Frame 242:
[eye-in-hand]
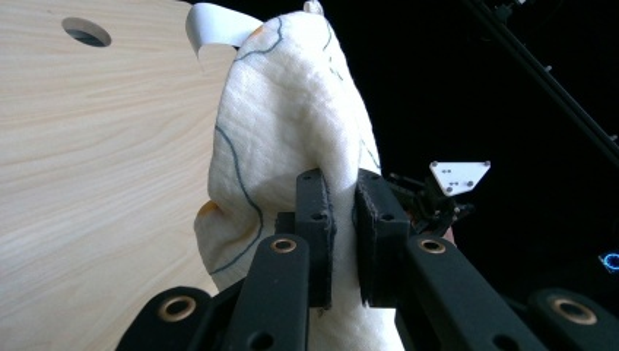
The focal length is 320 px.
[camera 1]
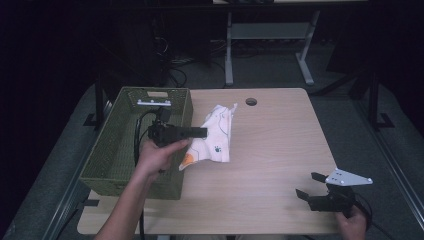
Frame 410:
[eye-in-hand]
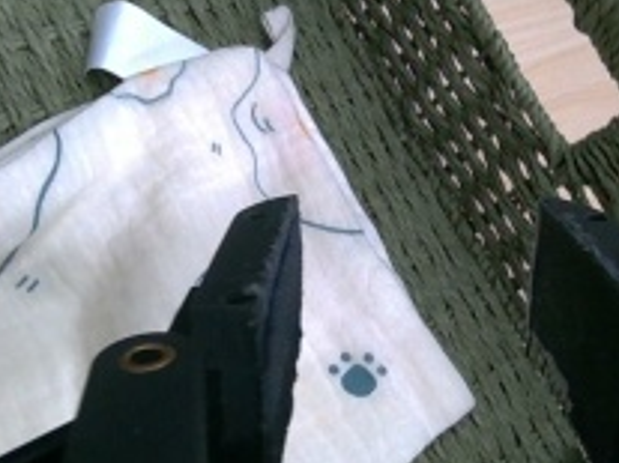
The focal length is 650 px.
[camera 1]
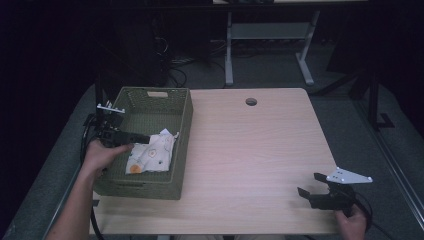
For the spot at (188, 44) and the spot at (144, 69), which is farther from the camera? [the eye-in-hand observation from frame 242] The spot at (188, 44)
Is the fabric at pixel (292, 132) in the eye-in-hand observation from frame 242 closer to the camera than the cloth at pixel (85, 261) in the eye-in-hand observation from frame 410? Yes
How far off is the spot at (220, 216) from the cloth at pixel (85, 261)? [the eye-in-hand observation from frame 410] 4.1 centimetres
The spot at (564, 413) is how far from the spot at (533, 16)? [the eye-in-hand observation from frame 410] 19.4 centimetres
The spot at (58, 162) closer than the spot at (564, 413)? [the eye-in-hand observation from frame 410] Yes
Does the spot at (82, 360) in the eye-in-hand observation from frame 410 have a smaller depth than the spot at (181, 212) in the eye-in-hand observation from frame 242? Yes
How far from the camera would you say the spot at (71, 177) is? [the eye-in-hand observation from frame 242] 26.9 centimetres
